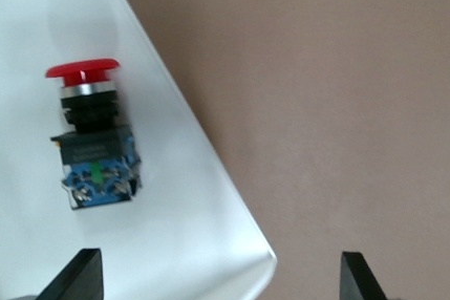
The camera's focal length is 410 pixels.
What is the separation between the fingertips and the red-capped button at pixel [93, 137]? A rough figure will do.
4 inches
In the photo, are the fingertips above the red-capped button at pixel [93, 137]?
no
